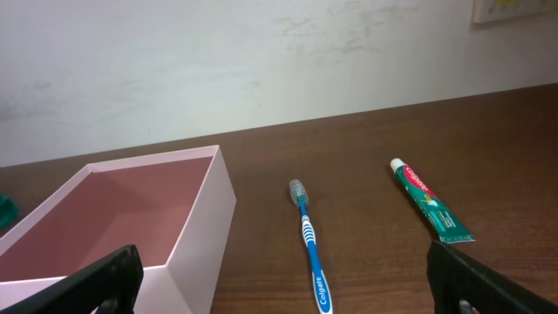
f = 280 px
Would the toothpaste tube be cut away before the middle if you cropped the photo bit by bit from its right side?
yes

If the frame stays fixed, which way must the picture move to put the toothpaste tube in the centre, left or right?
left

